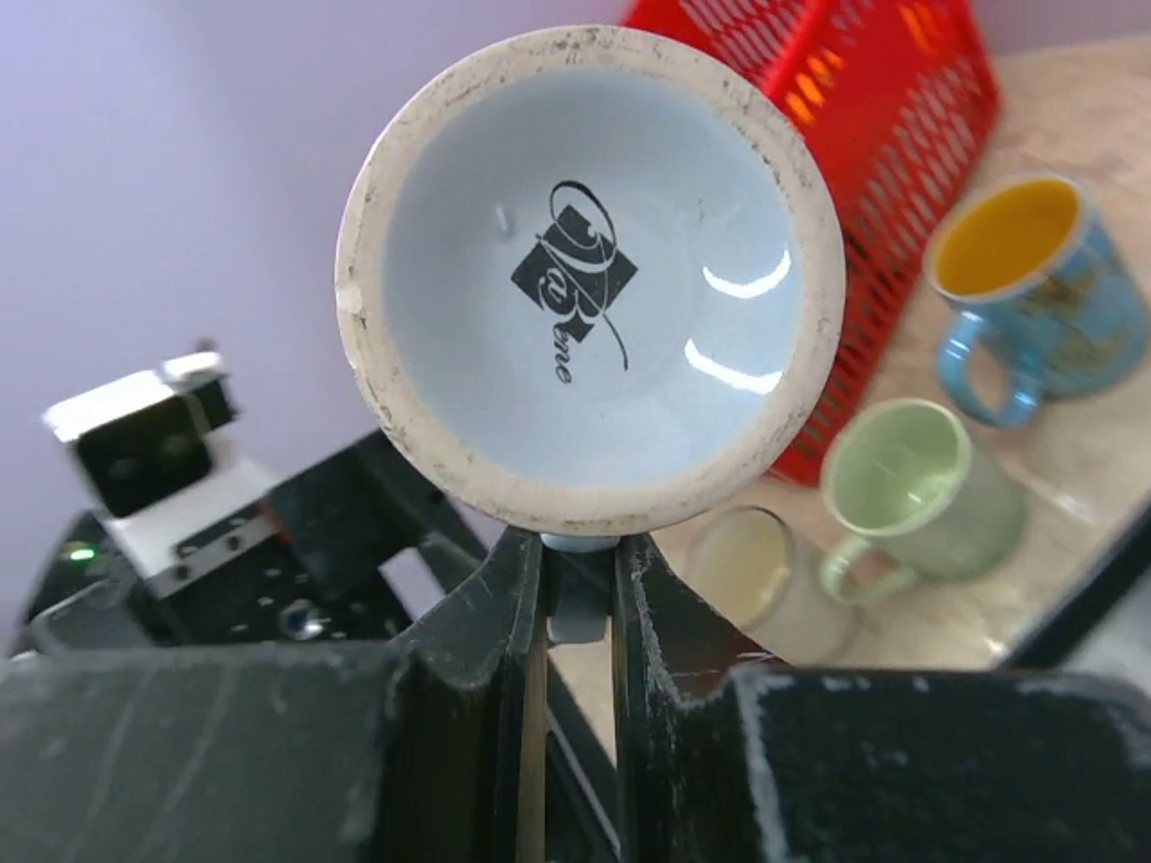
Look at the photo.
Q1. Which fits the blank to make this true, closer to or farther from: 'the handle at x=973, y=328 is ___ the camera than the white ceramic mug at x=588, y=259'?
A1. farther from

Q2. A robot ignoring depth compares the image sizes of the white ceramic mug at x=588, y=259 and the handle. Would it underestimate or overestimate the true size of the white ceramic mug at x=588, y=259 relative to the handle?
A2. overestimate

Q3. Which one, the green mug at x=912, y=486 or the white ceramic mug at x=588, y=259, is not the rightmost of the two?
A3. the white ceramic mug

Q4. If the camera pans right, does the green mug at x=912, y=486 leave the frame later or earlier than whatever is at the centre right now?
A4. later

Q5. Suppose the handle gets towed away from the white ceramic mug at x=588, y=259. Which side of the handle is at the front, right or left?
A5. right

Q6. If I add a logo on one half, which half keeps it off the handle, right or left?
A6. left

